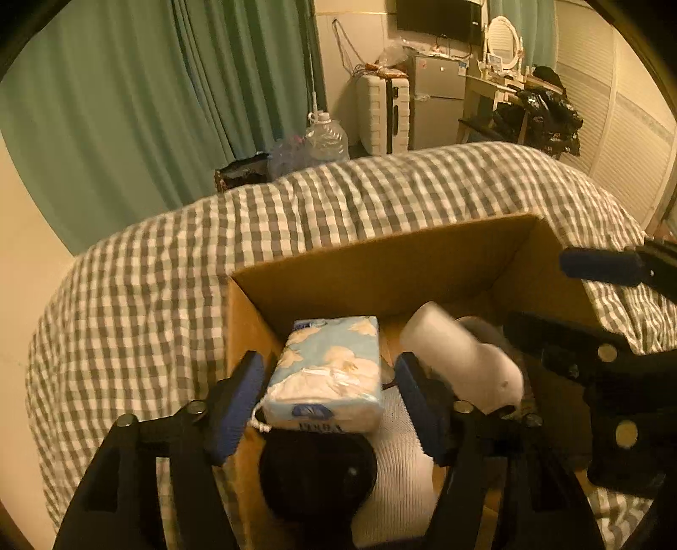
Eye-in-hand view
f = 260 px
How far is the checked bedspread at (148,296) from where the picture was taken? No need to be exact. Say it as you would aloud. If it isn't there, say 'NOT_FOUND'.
twenty-one centimetres

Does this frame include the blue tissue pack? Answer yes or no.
yes

